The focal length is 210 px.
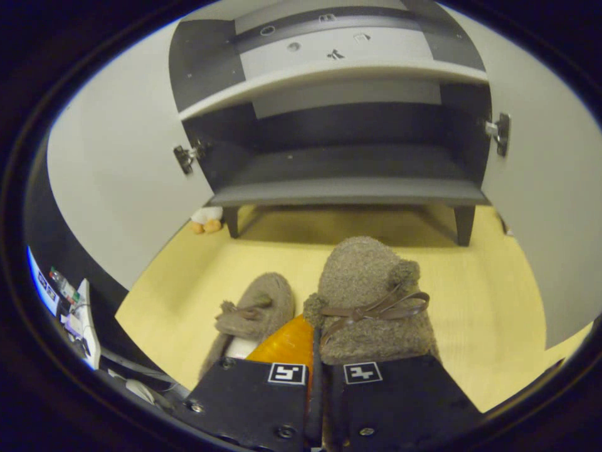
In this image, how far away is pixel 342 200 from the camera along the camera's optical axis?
10.17 inches

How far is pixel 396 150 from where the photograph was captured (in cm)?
35.9

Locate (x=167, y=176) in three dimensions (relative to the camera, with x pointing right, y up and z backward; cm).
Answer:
(-21.2, 8.9, -25.6)

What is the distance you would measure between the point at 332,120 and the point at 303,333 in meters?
0.513

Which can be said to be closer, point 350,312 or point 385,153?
point 350,312

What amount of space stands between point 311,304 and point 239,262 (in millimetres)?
284

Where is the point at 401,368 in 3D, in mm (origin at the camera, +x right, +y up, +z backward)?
(39, -67, -55)

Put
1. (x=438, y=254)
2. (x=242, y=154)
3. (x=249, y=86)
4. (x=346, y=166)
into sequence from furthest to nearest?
(x=242, y=154) → (x=346, y=166) → (x=438, y=254) → (x=249, y=86)

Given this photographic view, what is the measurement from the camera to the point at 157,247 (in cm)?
24.3

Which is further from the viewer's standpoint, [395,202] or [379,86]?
[379,86]

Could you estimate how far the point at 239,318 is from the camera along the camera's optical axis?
18.9 cm

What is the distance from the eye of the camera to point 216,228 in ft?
1.528

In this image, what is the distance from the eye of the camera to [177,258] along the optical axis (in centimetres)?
41.9

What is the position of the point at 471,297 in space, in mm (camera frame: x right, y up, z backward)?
(237, -114, -187)

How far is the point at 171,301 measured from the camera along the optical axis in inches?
12.29

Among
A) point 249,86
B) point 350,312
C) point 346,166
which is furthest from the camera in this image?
point 346,166

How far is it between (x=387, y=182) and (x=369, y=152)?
5.94 inches

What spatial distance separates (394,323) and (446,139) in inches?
18.45

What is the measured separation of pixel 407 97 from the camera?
339mm

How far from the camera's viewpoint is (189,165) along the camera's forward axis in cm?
29.0

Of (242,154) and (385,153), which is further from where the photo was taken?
(242,154)

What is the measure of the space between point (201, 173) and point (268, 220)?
194mm

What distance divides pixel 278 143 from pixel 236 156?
15.8 centimetres
